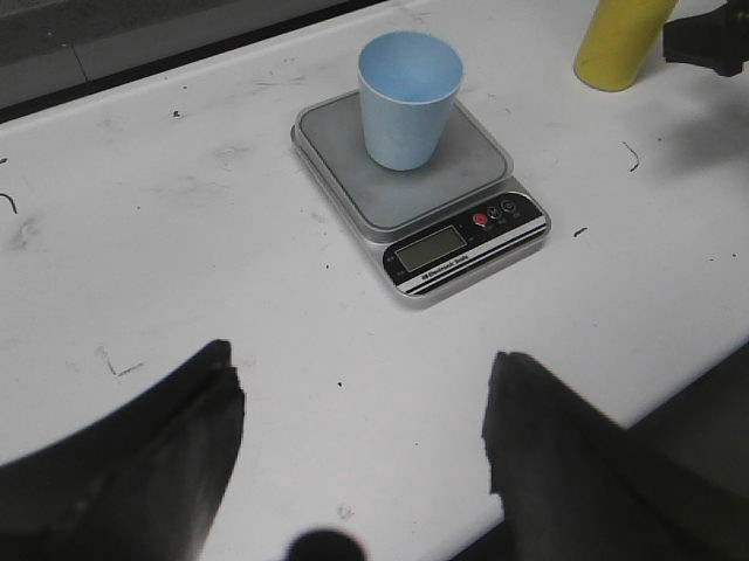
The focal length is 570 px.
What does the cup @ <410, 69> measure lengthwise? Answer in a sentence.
The true length of the cup @ <410, 69>, not its pixel size, is 9.9cm.
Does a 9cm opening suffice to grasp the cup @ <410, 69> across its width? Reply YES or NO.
YES
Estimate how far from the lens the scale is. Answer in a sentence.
The distance between the camera and the scale comes out to 45.2cm.
